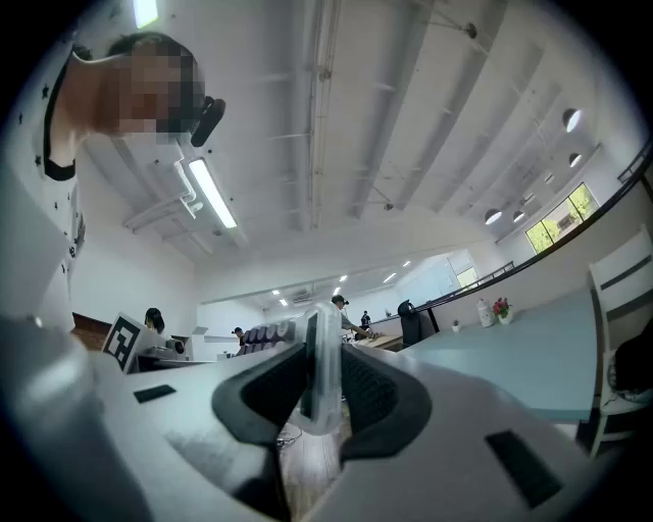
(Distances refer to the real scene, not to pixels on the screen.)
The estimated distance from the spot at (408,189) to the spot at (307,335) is 4.38 m.
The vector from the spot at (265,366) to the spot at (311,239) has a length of 3.39 m.
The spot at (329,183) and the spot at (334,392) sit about 3.03 m from each other.
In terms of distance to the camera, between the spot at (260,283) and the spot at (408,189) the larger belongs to the spot at (408,189).
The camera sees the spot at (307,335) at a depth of 0.11 m.
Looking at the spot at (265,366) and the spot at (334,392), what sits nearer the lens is the spot at (265,366).
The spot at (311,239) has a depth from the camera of 3.38 m.
